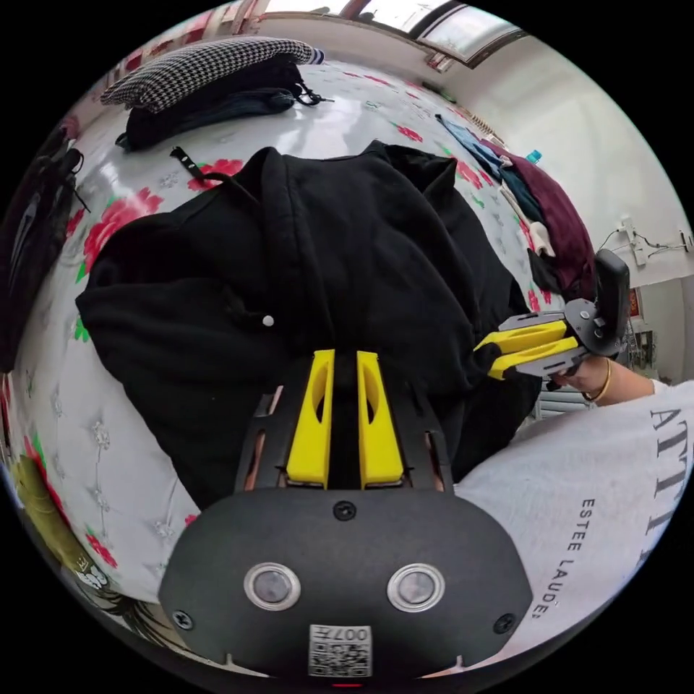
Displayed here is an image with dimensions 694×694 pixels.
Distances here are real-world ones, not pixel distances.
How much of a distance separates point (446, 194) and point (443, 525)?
1.253 ft

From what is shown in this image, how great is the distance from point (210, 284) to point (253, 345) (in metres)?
0.066

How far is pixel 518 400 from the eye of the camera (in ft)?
0.907

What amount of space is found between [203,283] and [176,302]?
2.9 cm

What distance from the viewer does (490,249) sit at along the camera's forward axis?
0.820ft

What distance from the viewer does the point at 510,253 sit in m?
0.367

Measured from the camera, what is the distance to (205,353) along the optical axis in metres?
0.137

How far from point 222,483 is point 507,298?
0.405 m

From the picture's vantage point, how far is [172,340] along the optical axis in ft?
0.409

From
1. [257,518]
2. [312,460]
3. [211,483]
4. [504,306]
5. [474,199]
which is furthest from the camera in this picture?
[474,199]

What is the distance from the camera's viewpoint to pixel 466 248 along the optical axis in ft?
0.776

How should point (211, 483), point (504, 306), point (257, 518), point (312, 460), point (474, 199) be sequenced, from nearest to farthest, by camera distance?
point (257, 518)
point (312, 460)
point (211, 483)
point (504, 306)
point (474, 199)

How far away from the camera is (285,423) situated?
76 mm

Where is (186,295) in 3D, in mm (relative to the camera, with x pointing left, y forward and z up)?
(135, 133, 48)

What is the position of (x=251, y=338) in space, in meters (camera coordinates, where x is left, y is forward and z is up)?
(0.078, 0.151, 0.012)

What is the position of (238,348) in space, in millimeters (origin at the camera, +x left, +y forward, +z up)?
(88, 148, 3)

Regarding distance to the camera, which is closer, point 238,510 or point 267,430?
point 238,510

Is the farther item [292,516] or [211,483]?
[211,483]

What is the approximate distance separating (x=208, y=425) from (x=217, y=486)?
0.183ft

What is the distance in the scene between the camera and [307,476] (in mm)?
60

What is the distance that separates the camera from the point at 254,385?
150 mm

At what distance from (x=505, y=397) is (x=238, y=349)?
0.361m

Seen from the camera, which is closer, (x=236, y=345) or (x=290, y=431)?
(x=290, y=431)
